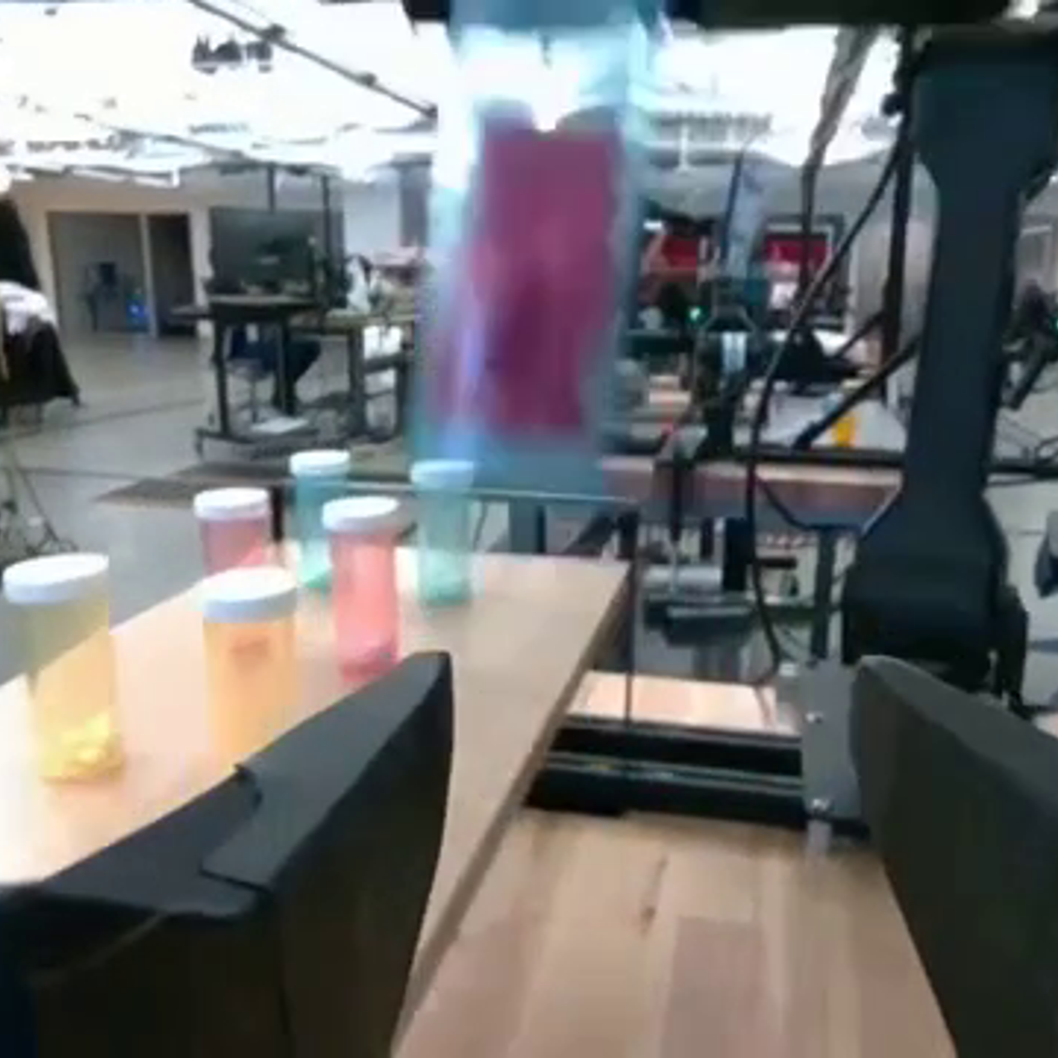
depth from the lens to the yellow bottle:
26.7cm
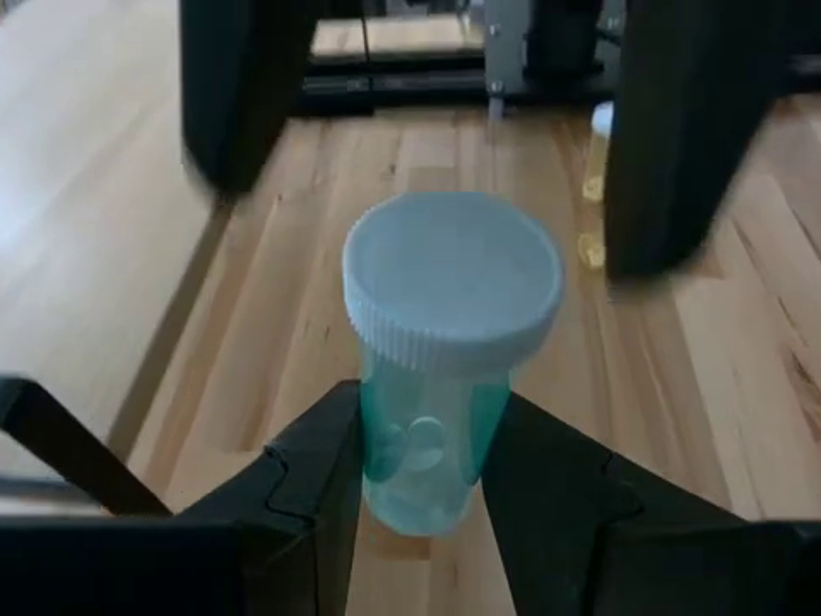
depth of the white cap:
6.8cm
